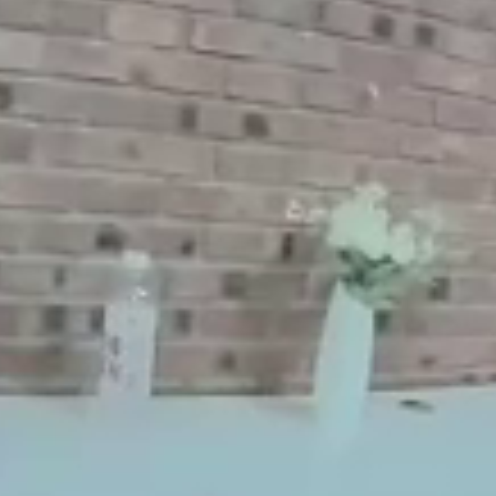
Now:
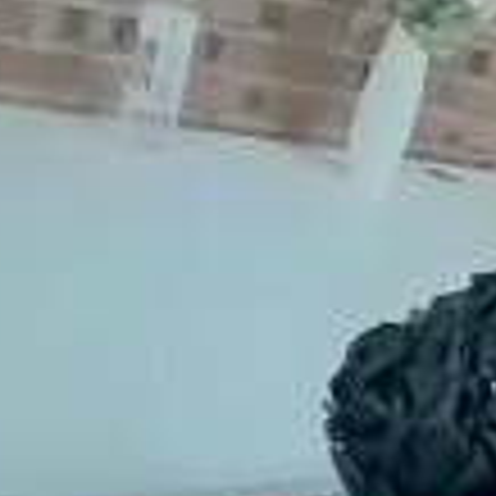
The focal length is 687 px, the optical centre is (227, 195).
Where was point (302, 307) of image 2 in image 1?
out of view
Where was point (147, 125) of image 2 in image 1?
[123, 400]
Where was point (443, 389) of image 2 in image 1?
moved
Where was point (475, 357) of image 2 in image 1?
moved
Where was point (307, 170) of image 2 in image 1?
[276, 420]
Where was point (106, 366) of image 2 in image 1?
out of view
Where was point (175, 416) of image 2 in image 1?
out of view
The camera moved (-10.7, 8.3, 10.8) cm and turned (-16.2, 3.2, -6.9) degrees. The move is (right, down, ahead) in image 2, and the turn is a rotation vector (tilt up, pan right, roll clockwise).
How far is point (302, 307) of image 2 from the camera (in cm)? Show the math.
In image 1: out of view, so can't triangulate
Estimated depth ≈ 51.7 cm
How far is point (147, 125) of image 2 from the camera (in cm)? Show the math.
In image 1: (123, 400)
Lens distortion: too large to triangulate
Estimated depth ≈ 75.1 cm
